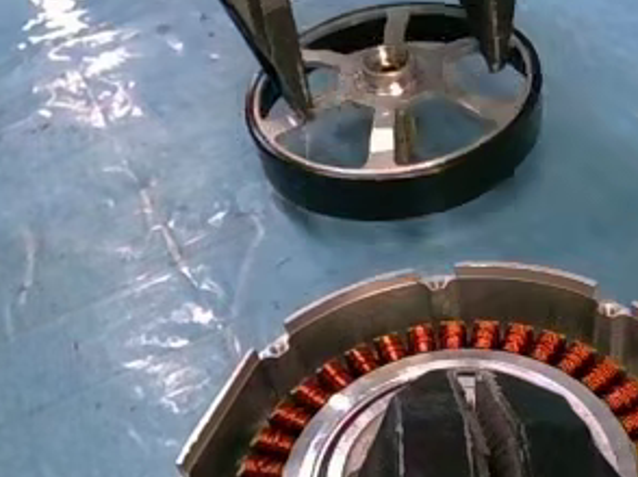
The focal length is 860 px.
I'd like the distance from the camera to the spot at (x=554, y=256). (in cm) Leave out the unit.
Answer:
21.9
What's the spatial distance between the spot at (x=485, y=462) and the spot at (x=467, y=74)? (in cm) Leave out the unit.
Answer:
20.2
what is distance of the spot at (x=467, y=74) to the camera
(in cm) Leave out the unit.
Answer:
26.3
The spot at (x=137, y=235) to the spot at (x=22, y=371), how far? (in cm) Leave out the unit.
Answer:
5.4
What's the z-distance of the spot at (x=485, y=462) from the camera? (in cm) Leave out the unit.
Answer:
7.7
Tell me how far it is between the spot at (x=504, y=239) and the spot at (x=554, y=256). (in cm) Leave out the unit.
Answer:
1.5
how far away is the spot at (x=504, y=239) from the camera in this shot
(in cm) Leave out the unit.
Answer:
22.7
